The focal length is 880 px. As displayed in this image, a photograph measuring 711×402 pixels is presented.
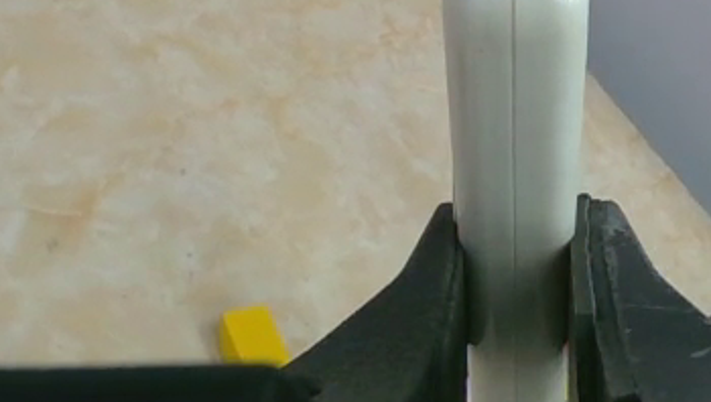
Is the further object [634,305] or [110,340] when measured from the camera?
[110,340]

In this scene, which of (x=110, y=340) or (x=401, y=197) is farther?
(x=401, y=197)

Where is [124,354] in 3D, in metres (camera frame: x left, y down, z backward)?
(0.101, 0.068, -0.437)

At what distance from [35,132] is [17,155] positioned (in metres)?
0.018

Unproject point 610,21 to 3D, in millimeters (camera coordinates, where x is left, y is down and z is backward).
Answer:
(-264, -186, -875)

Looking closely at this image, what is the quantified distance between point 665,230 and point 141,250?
17.90 inches

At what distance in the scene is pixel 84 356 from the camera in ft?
1.402

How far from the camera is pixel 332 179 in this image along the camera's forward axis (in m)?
0.572

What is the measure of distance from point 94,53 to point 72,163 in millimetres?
84

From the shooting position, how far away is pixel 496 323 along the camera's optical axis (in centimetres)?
12.7

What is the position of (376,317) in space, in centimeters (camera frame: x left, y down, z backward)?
(-0.3, 1.3, -10.1)

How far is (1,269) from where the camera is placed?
1.422 feet

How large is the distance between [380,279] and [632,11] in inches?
18.66

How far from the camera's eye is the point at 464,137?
11.0 centimetres

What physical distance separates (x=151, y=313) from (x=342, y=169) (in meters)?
0.169

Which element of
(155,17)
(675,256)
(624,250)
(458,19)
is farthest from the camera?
(675,256)

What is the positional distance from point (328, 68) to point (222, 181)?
0.147 m

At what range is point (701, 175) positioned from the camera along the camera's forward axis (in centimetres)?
83.7

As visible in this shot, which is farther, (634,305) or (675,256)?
(675,256)

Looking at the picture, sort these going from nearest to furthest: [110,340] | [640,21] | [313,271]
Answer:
[110,340], [313,271], [640,21]

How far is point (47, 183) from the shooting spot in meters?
0.470

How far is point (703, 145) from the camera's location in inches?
32.90

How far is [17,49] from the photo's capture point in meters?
0.512
